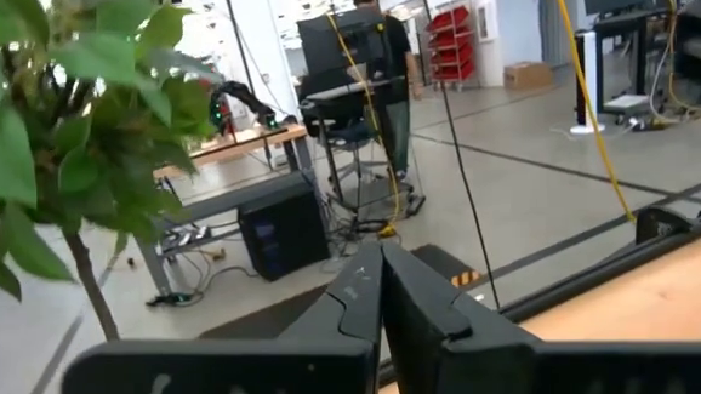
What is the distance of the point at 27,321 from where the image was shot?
105.93 inches

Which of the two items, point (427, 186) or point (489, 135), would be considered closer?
point (427, 186)

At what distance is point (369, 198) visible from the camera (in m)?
3.25

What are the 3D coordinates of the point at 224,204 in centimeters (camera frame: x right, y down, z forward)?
(-81.2, 4.7, 251.2)

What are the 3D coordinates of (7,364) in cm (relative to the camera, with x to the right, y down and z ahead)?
(-203.9, 99.6, 225.3)

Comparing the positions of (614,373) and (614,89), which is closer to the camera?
(614,373)

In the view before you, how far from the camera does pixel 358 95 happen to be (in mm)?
2835

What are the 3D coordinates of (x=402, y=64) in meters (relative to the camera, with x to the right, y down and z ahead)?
(0.369, -0.955, 2.847)

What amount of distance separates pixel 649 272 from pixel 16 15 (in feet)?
2.30

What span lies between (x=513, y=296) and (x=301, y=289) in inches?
47.35

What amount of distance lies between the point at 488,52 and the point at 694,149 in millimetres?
4179

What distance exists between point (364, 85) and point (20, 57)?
275.1 cm

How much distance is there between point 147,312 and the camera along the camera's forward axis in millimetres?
2513

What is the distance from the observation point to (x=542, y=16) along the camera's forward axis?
6167 mm

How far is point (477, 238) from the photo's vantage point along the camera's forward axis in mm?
2564

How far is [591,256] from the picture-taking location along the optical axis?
214.2 cm

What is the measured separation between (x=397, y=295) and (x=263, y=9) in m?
4.51

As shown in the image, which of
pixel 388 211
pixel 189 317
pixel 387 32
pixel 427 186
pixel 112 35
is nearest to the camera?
pixel 112 35

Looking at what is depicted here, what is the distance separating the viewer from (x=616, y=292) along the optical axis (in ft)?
1.73

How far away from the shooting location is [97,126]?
172 mm

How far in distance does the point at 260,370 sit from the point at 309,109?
2.92 m

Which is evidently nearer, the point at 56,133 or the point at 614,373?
the point at 614,373

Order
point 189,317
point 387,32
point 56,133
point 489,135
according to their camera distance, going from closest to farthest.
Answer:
point 56,133 < point 189,317 < point 387,32 < point 489,135
